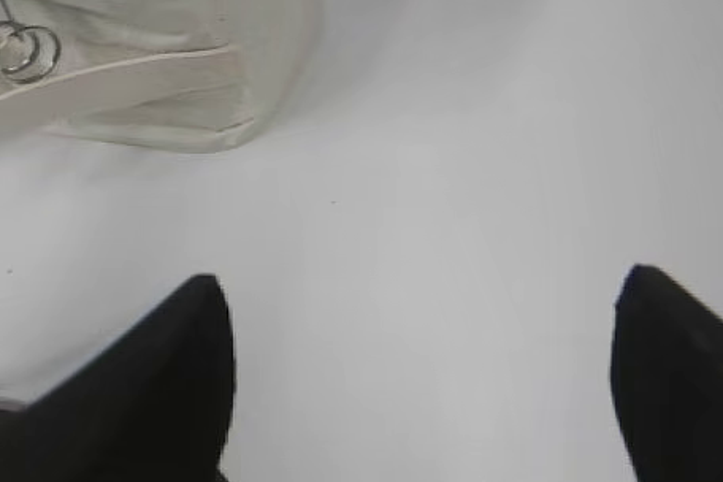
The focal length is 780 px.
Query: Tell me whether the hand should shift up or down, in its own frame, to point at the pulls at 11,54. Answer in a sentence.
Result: It's down in the gripper's frame.
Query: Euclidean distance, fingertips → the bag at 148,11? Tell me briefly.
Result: About 26.2 cm straight-line.
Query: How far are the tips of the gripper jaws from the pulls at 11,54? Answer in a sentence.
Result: The gap is 31.4 cm.
